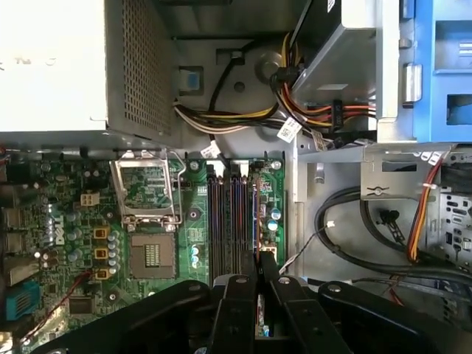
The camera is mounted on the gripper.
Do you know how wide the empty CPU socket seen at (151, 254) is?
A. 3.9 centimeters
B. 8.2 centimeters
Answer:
A. 3.9 centimeters
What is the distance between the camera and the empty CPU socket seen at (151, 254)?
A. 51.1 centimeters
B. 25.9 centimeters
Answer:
B. 25.9 centimeters
